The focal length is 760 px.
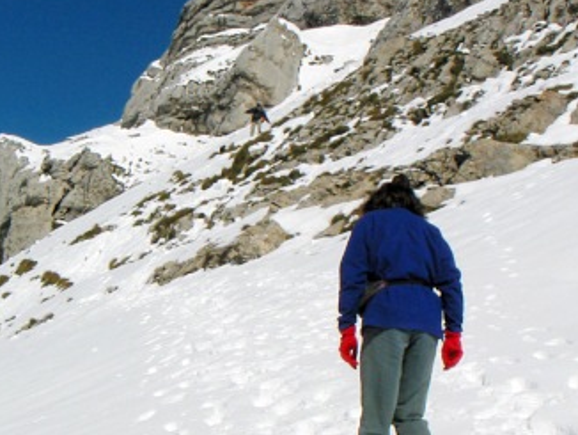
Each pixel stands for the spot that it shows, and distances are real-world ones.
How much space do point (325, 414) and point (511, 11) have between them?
81.7 feet

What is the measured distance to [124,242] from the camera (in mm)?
28008

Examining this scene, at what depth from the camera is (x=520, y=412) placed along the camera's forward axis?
18.7ft

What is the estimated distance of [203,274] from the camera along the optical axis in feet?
60.2

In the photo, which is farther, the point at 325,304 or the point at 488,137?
the point at 488,137

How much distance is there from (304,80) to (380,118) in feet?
64.8

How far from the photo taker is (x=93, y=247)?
2910 cm

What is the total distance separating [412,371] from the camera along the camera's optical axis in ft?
15.6

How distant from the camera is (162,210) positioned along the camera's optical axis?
29.1 metres

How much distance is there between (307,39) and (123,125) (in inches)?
591

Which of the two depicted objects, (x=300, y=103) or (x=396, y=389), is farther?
(x=300, y=103)

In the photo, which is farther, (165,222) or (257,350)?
(165,222)

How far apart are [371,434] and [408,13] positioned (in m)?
41.0

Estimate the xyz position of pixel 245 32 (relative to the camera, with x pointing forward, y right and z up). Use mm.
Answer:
(63461, -3504, 15219)

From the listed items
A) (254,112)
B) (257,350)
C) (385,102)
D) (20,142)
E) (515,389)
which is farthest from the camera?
(20,142)

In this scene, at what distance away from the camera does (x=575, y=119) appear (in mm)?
17423

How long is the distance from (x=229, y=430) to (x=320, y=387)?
122 centimetres

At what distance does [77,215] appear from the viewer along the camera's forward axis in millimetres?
43803

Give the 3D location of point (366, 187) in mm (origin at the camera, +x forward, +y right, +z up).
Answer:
(19964, 2060, 795)

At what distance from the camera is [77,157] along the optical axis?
4626 cm

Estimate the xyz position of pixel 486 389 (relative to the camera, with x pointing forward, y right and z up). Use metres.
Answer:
(6.41, 1.72, -1.49)

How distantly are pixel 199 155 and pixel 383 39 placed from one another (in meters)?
13.9

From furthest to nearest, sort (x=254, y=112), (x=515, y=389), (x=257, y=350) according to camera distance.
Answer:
(x=254, y=112)
(x=257, y=350)
(x=515, y=389)
